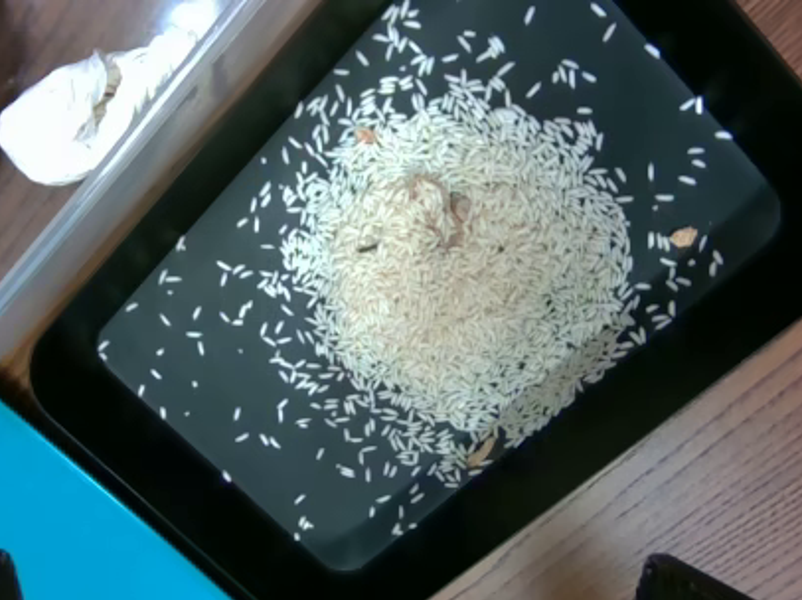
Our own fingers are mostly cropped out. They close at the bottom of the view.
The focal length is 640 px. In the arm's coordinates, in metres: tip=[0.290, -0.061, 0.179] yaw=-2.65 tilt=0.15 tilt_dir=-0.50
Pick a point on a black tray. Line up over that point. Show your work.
Black tray: pixel (793, 214)
Where the gripper would land: (363, 307)
Gap right in the picture ≈ 0.162 m
Gap up in the picture ≈ 0.042 m
Picture right, in the arm's axes = (cos(yaw), sin(yaw)) = (cos(-2.65), sin(-2.65)) = (-0.882, -0.472)
Picture up, in the arm's axes = (-sin(yaw), cos(yaw)) = (0.472, -0.882)
Move = gap right * picture right + gap up * picture up = 0.162 * (-0.882, -0.472) + 0.042 * (0.472, -0.882) = (-0.123, -0.114) m
New position = tip + move = (0.290, -0.061) + (-0.123, -0.114) = (0.167, -0.175) m
Distance to move = sqrt((-0.123)^2 + (-0.114)^2) = 0.168 m
Lined up already (within 0.02 m)? 0.168 >= 0.02, so no
